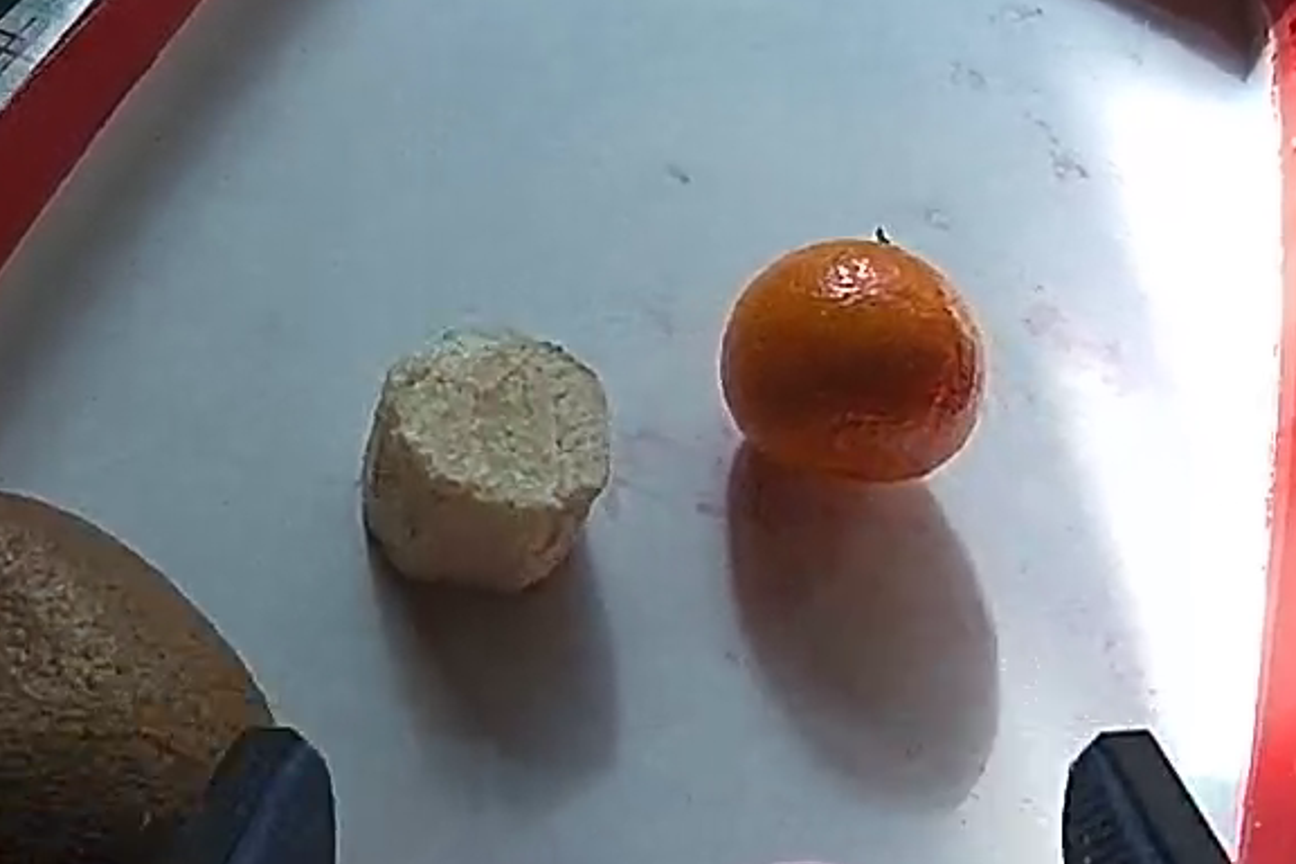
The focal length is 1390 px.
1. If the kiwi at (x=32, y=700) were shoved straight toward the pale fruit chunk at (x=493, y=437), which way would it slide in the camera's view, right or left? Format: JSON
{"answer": "right"}
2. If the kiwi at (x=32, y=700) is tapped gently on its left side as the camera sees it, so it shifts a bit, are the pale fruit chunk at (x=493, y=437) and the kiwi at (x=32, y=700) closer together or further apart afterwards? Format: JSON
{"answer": "closer together"}
